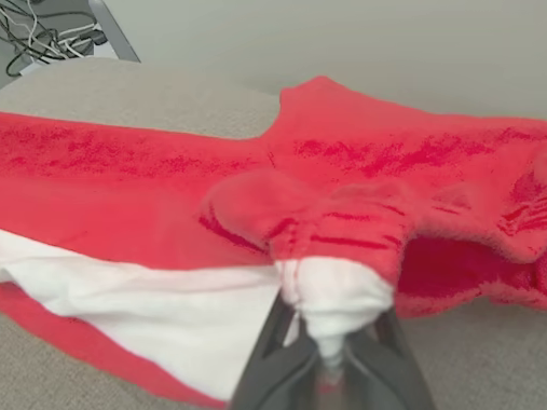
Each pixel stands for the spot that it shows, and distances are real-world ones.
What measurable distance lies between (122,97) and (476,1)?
0.346 m

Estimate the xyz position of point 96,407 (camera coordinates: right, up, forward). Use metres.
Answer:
(-0.083, -0.095, 0.253)

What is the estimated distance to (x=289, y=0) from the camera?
675 mm

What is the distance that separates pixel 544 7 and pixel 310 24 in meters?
0.297

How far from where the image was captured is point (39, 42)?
1687 millimetres

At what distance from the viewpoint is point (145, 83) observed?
0.495 m

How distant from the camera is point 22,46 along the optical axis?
168.6 centimetres

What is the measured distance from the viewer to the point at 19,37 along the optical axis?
5.694ft

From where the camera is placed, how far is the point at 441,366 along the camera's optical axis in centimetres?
21.1

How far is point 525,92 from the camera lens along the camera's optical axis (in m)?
0.534

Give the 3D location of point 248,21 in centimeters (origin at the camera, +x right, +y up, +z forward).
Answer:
(-3.4, 25.6, 75.6)

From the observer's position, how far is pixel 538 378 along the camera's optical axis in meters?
0.196

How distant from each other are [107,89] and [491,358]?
422mm

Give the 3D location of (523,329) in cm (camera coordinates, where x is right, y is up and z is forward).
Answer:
(10.5, -5.3, 21.2)

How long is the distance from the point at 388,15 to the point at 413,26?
0.032 meters

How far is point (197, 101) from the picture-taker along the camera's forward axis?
0.441 m
